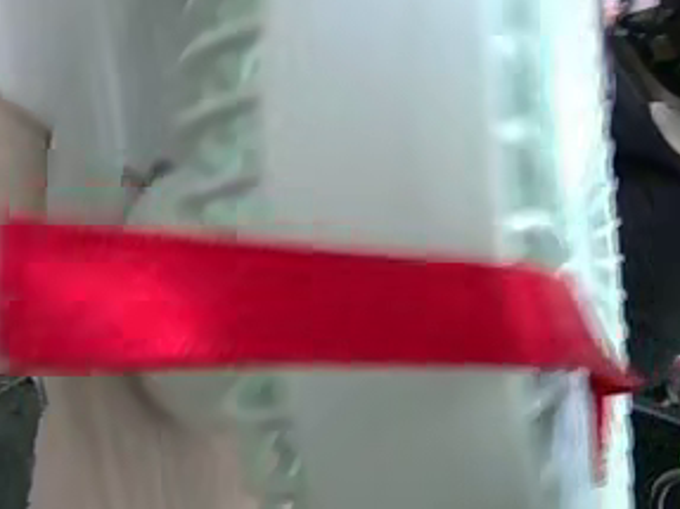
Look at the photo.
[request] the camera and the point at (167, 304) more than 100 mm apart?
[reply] no
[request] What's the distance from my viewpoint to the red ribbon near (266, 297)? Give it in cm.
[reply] 7.9 cm
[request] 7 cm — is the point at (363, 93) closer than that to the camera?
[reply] no
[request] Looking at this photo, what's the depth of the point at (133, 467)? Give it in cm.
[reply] 15.9 cm
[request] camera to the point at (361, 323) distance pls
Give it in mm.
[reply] 81 mm
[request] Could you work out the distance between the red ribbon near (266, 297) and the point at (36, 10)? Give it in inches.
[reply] 4.1 in
